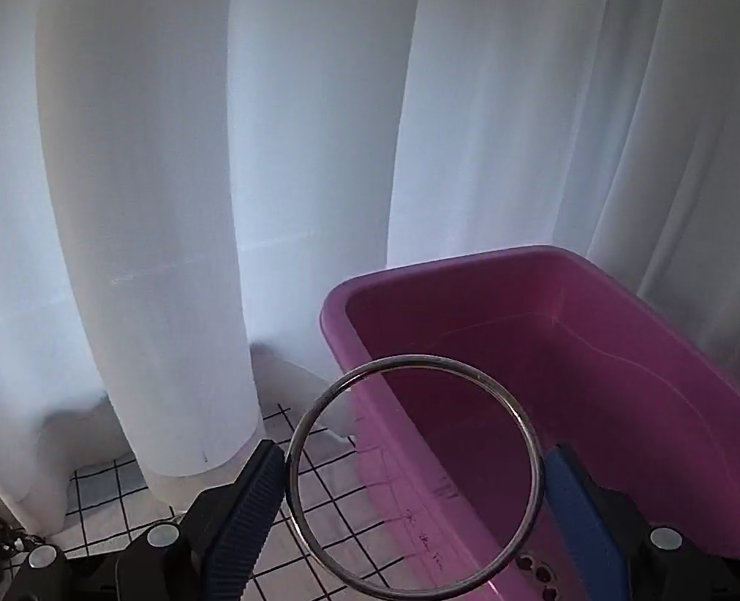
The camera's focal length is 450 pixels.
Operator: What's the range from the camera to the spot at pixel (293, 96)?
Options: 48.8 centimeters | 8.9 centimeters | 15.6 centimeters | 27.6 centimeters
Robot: 27.6 centimeters
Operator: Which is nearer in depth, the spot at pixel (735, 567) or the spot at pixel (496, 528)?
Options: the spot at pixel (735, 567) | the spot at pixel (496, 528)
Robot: the spot at pixel (735, 567)
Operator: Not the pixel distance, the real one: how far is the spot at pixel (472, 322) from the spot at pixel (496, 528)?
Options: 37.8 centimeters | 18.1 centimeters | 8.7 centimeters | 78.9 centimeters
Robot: 18.1 centimeters
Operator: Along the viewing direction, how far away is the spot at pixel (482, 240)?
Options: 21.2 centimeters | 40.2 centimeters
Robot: 40.2 centimeters
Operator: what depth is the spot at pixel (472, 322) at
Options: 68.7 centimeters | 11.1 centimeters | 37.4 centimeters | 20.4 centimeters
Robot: 37.4 centimeters
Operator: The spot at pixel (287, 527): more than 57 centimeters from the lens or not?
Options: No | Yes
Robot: No
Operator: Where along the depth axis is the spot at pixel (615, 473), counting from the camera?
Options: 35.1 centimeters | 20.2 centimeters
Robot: 35.1 centimeters
